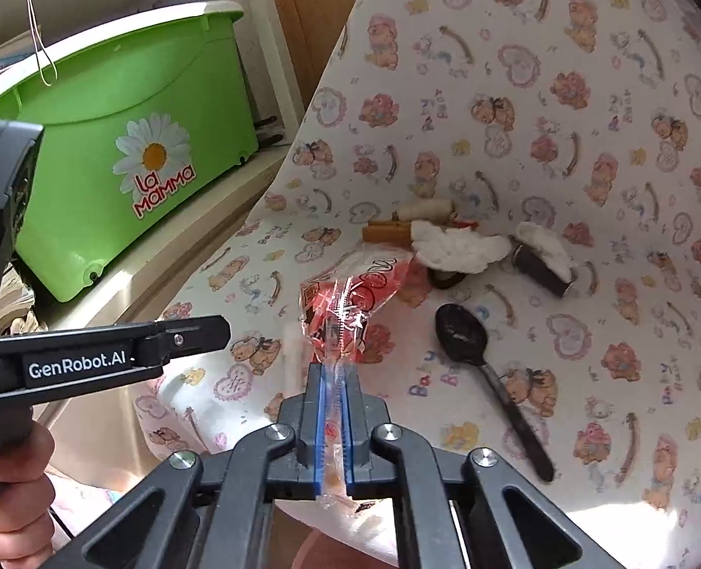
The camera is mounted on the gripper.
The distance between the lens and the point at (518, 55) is 16.2 centimetres.
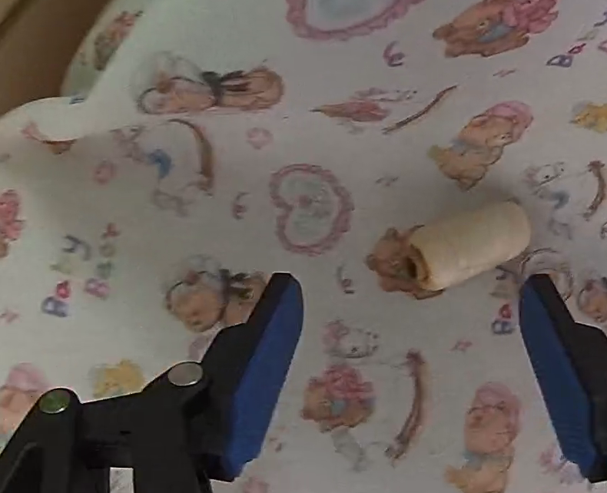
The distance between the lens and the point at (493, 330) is 17.6 centimetres.
